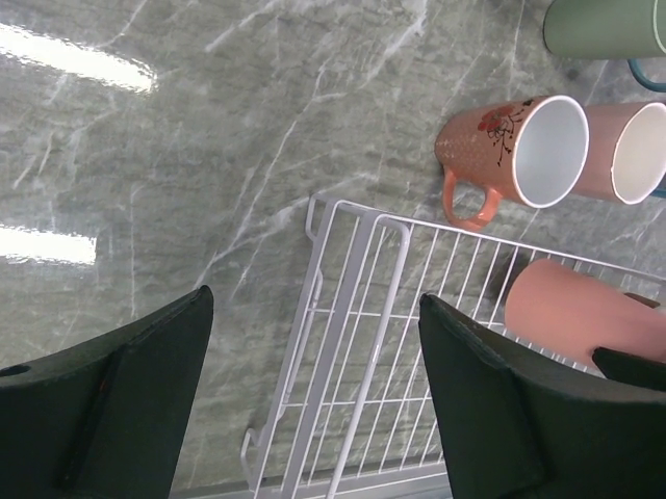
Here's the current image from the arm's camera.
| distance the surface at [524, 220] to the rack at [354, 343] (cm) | 24.0 |
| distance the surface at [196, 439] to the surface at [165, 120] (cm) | 26.7 |
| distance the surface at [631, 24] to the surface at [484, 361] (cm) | 36.9 |
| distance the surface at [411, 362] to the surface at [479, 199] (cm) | 18.8 |
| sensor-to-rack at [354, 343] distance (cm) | 40.1 |
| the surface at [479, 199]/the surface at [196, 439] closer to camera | surface at [196, 439] |
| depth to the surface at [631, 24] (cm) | 31.8 |
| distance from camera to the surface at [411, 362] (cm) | 44.4 |
